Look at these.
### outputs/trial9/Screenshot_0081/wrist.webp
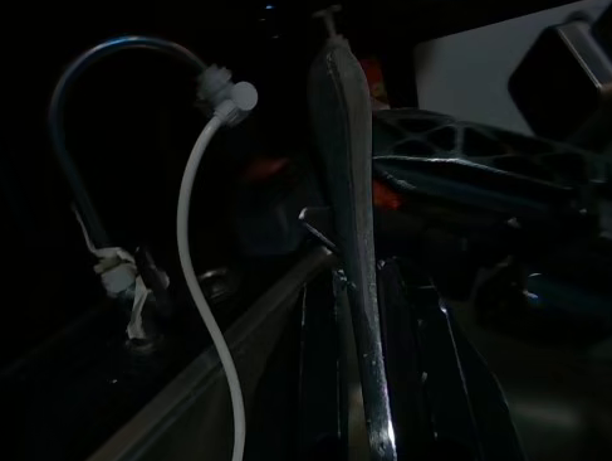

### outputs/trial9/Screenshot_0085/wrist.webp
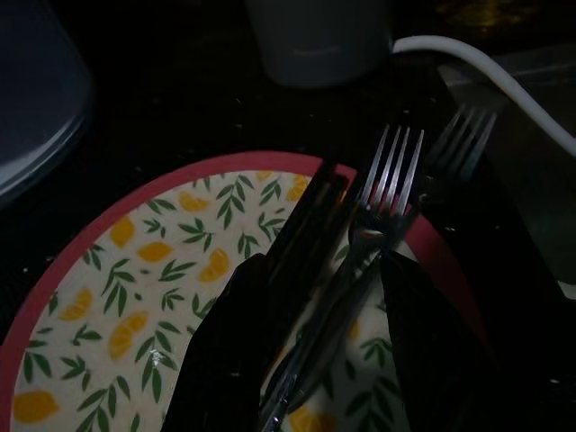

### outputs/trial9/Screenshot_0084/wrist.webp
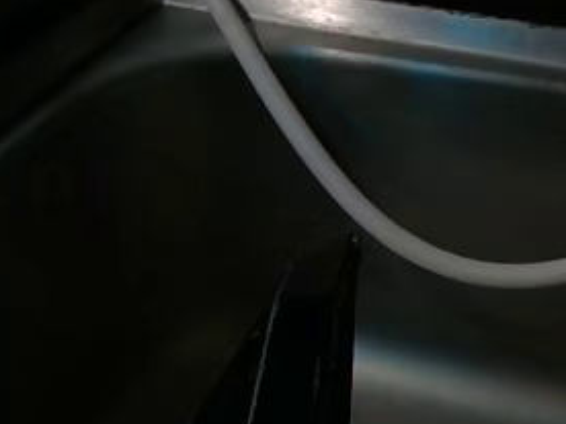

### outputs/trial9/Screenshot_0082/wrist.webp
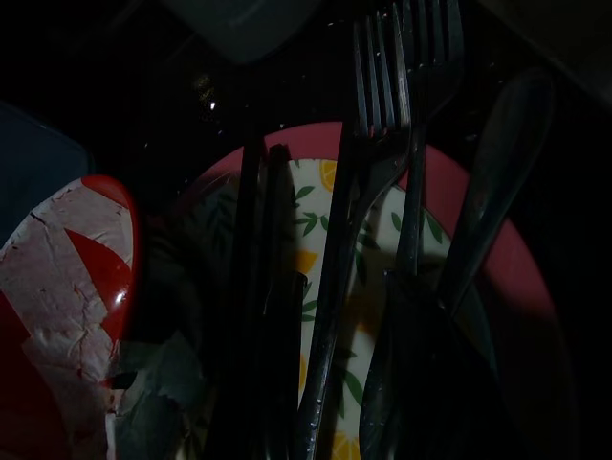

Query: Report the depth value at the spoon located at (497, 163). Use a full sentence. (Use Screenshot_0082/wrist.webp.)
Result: The estimated depth of the spoon located at (497, 163) from the camera is 10.8 cm.
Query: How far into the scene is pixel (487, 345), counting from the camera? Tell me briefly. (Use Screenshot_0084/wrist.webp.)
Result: The camera sees pixel (487, 345) at a depth of 40.9 cm.
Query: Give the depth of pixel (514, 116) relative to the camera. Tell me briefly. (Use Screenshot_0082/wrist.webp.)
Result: The camera is separated from pixel (514, 116) by 10.9 cm.
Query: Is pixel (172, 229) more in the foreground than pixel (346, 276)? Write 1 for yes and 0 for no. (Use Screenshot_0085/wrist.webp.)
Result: 0
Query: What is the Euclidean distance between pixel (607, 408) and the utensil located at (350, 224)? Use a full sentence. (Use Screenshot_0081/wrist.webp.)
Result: The utensil located at (350, 224) lies at a distance from pixel (607, 408) of about 56.6 cm.
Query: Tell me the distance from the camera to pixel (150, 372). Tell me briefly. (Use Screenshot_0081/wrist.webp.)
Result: In camera coordinates, pixel (150, 372) has a depth of 50.6 cm.
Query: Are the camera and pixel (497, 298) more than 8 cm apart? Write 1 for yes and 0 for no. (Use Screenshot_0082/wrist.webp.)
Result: 1
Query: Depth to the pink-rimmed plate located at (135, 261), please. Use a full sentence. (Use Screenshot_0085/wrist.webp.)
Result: Seen from the camera, the pink-rimmed plate located at (135, 261) lies at a depth of 20.4 cm.
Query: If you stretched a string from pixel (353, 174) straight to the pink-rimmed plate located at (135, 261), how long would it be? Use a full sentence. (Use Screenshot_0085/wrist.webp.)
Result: The direct distance between pixel (353, 174) and the pink-rimmed plate located at (135, 261) works out to 13.1 cm.
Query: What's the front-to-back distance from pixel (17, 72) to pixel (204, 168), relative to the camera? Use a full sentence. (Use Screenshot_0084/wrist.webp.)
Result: Along the optical axis, pixel (204, 168) is offset behind pixel (17, 72) by 5.6 cm.
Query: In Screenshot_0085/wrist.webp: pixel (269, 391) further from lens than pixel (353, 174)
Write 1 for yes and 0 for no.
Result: 0
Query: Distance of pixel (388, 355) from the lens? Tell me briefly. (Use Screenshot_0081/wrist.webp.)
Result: Pixel (388, 355) appears at a camera distance of 7.9 cm.
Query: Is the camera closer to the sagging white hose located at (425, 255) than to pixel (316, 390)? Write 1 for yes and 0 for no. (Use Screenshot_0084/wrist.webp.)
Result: 0
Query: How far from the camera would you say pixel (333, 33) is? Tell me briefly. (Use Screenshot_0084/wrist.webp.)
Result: In camera coordinates, pixel (333, 33) has a depth of 36.7 cm.
